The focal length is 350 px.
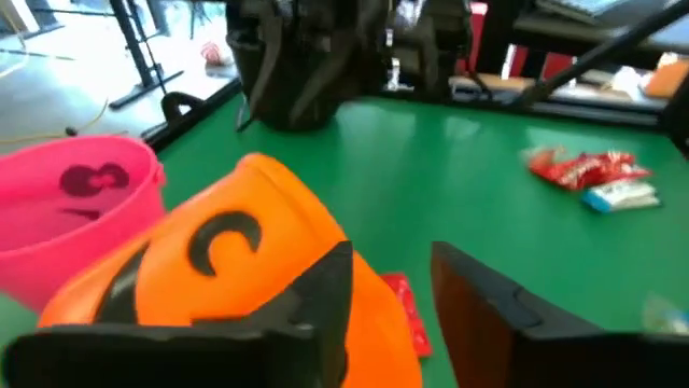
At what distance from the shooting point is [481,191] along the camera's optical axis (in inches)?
16.87

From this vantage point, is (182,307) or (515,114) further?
(515,114)

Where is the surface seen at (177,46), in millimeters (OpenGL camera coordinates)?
(-1717, 1518, -3480)

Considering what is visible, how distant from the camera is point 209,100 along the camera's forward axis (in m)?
0.60

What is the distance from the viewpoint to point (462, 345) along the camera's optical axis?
0.08 metres

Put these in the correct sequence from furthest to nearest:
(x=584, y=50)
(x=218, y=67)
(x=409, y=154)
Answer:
(x=218, y=67) > (x=584, y=50) > (x=409, y=154)

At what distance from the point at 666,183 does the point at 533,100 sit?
0.21m

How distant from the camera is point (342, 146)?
51.1cm

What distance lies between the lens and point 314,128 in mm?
543

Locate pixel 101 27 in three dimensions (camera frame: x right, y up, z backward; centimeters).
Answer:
(-266.9, 184.7, -374.2)

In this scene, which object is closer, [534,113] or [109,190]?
[109,190]

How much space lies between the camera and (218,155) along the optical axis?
1.619 ft

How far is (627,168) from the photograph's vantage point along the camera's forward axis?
0.42 m

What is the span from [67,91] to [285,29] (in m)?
3.45

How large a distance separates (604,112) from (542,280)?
38.9 centimetres

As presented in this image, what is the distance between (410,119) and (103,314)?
50.6 centimetres

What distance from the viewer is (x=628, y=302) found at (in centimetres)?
30.8

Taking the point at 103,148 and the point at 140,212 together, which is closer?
the point at 140,212

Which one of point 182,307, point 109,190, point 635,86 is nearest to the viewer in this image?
point 182,307

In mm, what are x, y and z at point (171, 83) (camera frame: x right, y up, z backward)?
(-1477, 958, -2905)

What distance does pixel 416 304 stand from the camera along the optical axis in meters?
0.31

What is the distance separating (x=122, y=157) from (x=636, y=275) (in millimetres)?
495

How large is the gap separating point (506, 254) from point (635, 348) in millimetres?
345
